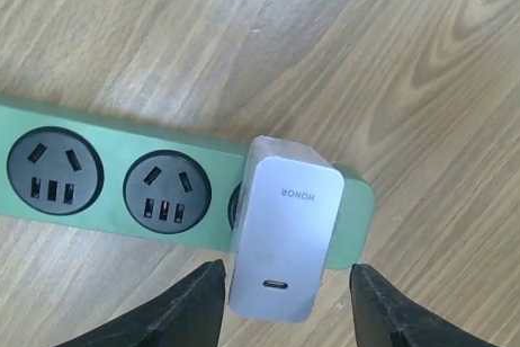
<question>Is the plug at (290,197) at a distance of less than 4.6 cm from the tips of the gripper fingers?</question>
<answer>yep</answer>
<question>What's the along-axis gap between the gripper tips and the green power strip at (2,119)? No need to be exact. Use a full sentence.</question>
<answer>Ignoring sideways offset, the green power strip at (2,119) is ahead of the fingertips along the tool axis by 6 cm.</answer>
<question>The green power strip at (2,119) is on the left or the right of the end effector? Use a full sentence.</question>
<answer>In the photo, the green power strip at (2,119) is found to the left of the gripper.</answer>
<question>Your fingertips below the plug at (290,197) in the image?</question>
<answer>Yep.</answer>
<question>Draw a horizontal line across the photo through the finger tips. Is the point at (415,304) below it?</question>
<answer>Yep.</answer>
